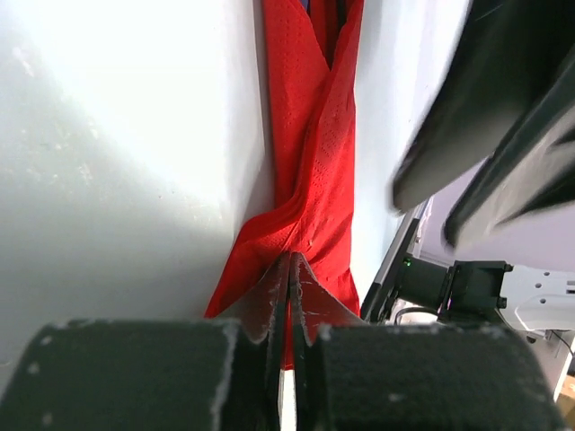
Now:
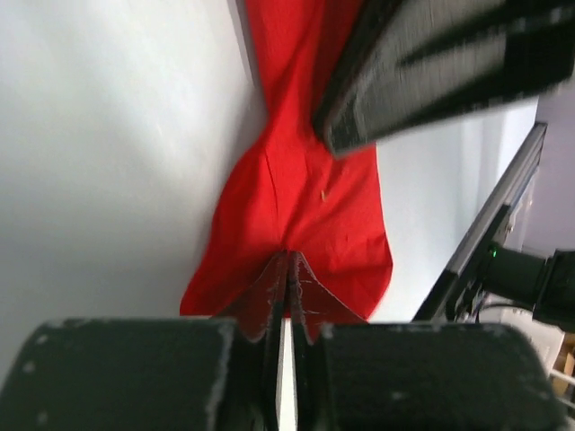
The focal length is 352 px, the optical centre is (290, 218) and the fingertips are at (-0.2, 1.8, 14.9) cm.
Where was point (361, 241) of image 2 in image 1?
[335, 279]
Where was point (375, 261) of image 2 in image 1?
[345, 296]
